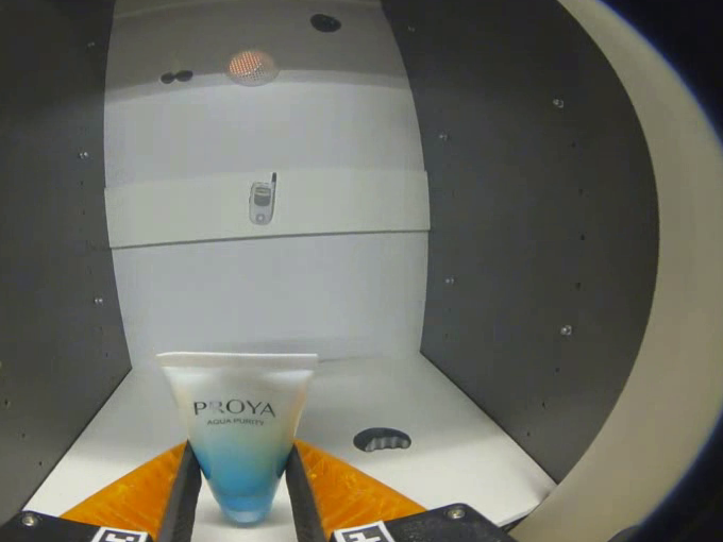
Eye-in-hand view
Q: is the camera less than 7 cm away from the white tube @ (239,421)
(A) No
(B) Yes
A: (A)
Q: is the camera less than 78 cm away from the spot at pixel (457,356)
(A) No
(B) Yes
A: (B)
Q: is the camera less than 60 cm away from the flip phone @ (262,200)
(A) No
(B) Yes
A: (B)
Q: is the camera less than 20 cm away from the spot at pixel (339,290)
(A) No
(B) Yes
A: (A)
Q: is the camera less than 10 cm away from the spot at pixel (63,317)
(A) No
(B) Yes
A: (A)
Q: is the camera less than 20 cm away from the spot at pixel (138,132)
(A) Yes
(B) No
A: (B)
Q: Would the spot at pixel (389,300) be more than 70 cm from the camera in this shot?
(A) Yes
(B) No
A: (B)
